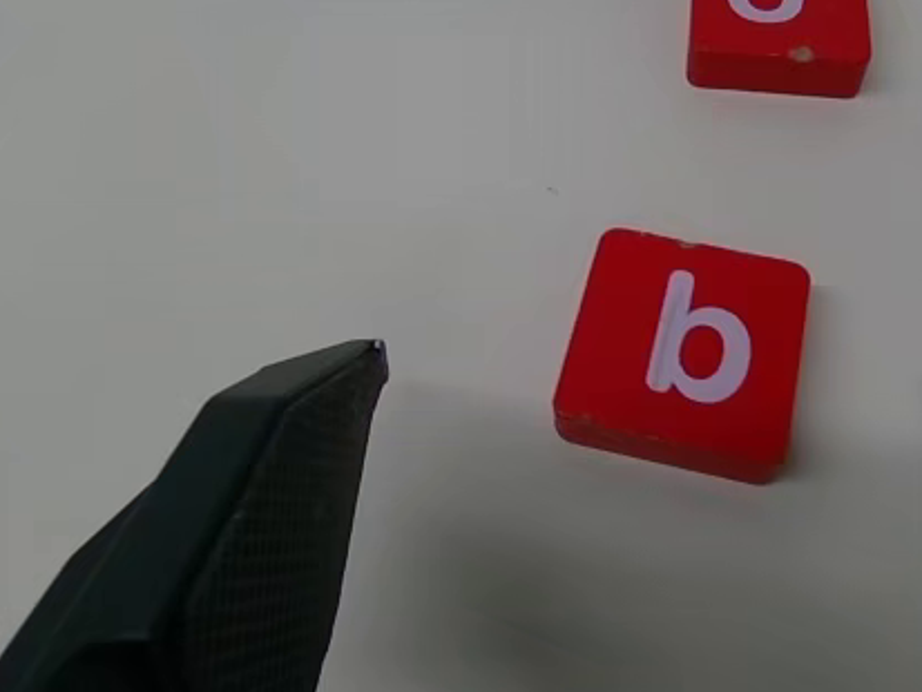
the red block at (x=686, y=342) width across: 2.9 centimetres
